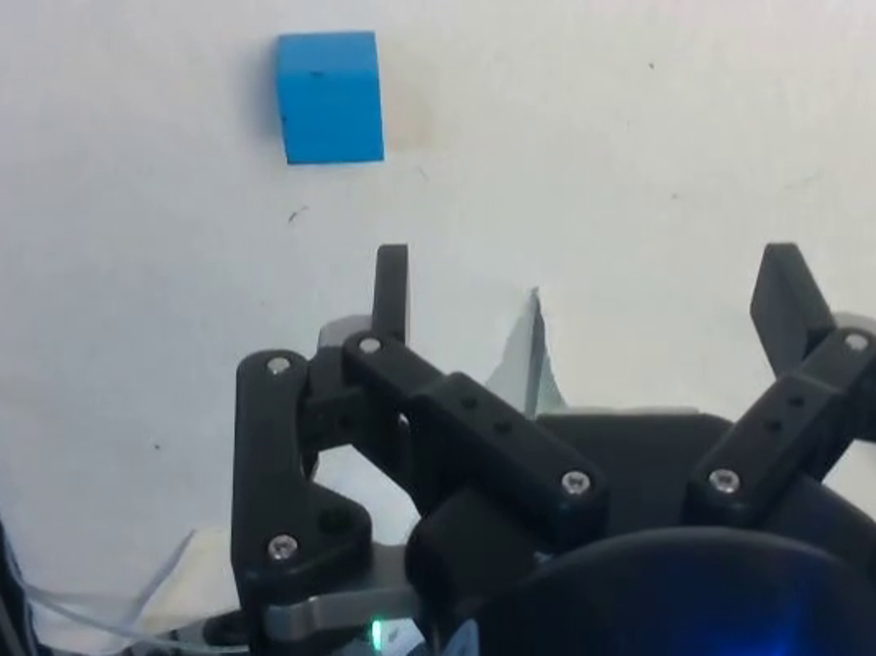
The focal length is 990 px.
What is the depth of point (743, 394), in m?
0.71
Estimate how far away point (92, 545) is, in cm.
76.3
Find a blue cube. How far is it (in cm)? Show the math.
Pixel: (330, 97)
Opposite edges: (277, 102), (379, 94)
Apparent span = √((379 − 277)² + (102 − 94)²) = 102 px
Real span ≈ 5.0 cm
Distance = focal length × real span ÷ apparent span = 990 × 5.0 ÷ 102 = 48.5 cm
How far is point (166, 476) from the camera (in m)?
0.72
